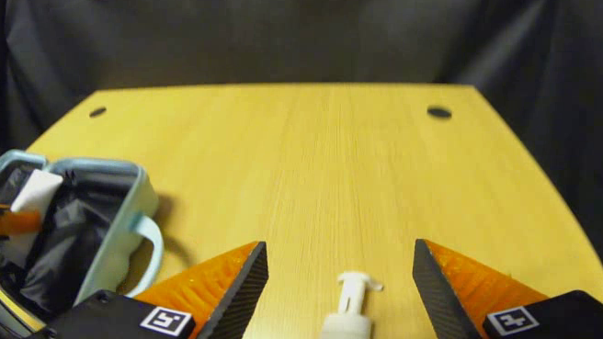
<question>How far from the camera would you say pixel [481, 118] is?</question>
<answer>54.8 centimeters.</answer>
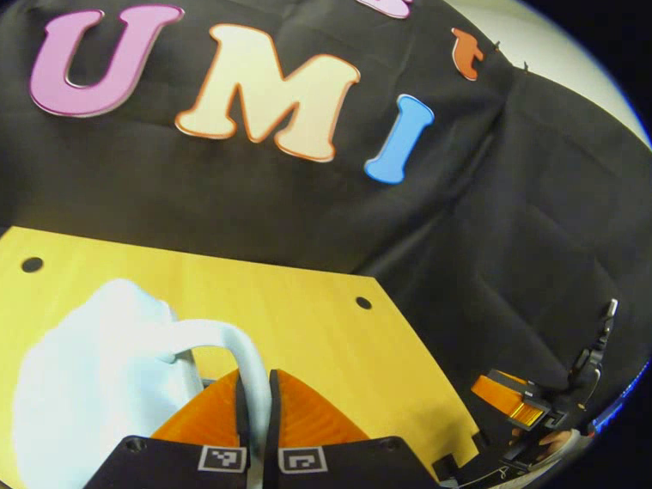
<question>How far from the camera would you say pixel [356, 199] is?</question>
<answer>74.6 centimeters.</answer>
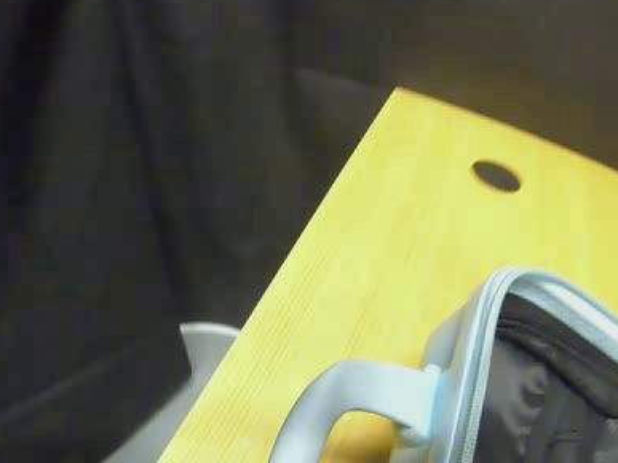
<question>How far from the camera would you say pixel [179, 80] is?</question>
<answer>58.9 centimeters.</answer>
